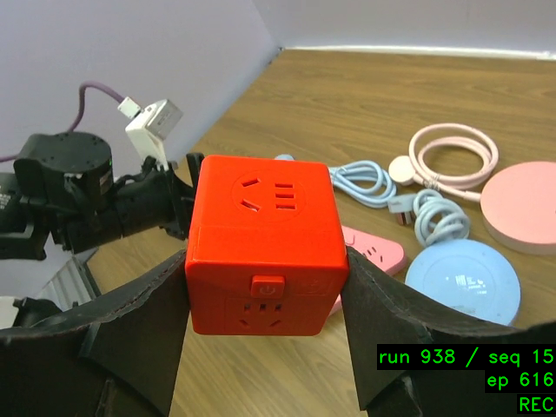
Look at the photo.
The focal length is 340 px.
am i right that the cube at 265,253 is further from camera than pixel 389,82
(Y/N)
N.
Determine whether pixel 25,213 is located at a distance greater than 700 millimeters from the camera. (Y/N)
N.
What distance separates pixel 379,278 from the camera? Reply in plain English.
Looking through the camera, pixel 379,278 is about 105 millimeters away.
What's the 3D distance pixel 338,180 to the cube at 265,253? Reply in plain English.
Between pixel 338,180 and the cube at 265,253, the distance is 395 millimeters.
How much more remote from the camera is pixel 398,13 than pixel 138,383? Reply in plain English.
Compared with pixel 138,383, pixel 398,13 is farther from the lens by 517 millimeters.
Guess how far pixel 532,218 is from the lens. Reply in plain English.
The distance from the camera to pixel 532,218 is 339 millimeters.
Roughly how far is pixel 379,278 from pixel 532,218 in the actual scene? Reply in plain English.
Taking depth into account, pixel 379,278 and pixel 532,218 are 323 millimeters apart.
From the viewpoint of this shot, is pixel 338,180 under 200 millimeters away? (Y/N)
N.
